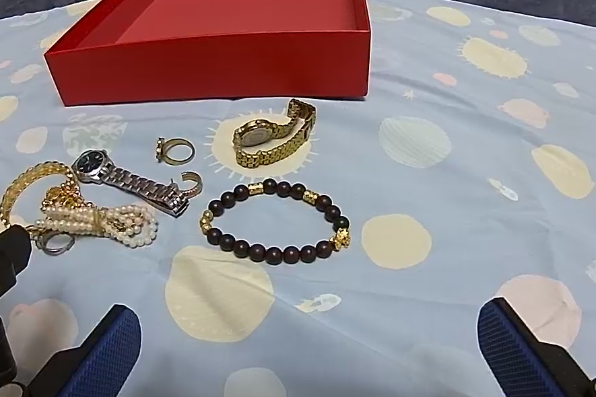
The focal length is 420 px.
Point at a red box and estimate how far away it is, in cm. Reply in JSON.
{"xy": [198, 48], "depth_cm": 25.4}
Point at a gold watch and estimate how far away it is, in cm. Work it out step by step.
Position in the image: (254, 132)
Edges: (268, 120), (287, 156)
Apparent size = sqrt((287 - 268)^2 + (156 - 120)^2) = 41 px
Physical size ≈ 2.5 cm
Depth = focal length * physical size / apparent size = 420 * 2.5 / 41 = 25.6 cm
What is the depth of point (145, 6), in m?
0.420
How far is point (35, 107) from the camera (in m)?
0.293
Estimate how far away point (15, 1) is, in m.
0.850
